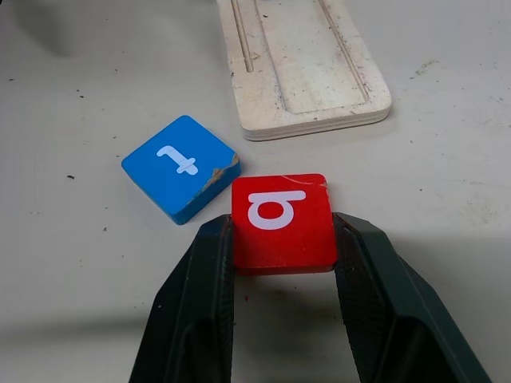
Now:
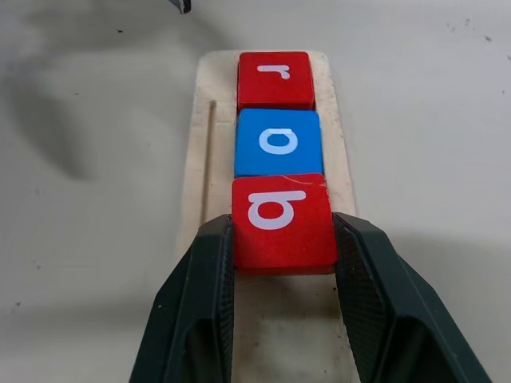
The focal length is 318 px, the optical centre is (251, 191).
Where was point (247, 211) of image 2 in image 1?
moved
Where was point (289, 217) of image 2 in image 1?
moved
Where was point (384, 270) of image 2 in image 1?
on the gripper
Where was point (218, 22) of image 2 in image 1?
out of view
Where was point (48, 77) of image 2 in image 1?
out of view
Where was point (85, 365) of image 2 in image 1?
[180, 83]
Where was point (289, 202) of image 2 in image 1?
moved
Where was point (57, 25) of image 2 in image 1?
out of view
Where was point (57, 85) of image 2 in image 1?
out of view
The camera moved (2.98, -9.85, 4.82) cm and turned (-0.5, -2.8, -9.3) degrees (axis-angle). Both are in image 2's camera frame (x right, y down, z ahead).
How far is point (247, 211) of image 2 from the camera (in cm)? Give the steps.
Same point in image 1: it moved, so can't triangulate
Depth ≈ 9.5 cm
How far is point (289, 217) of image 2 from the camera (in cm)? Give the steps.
Same point in image 1: it moved, so can't triangulate
Depth ≈ 9.3 cm
